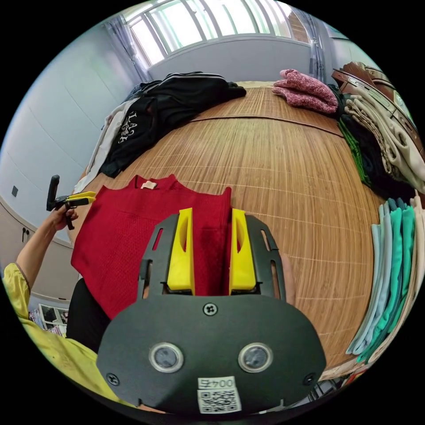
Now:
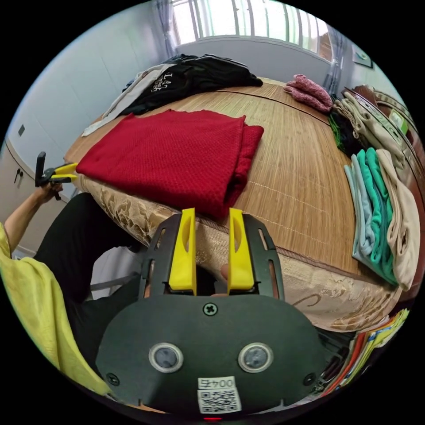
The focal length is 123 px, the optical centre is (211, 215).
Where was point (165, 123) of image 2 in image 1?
[129, 215]
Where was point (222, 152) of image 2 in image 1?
hidden
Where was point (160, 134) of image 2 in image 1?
[124, 247]
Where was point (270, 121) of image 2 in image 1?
[267, 175]
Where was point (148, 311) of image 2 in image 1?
on the gripper
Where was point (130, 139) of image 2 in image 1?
[102, 243]
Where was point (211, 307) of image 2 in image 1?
on the gripper
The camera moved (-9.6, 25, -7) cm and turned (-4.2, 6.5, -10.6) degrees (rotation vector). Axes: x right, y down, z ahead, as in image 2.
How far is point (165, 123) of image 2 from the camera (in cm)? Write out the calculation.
In image 1: (129, 215)
Lens distortion: too large to triangulate
Estimated depth ≈ 34.1 cm
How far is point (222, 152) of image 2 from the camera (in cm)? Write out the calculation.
In image 1: hidden, so can't triangulate
Estimated depth ≈ 23.4 cm
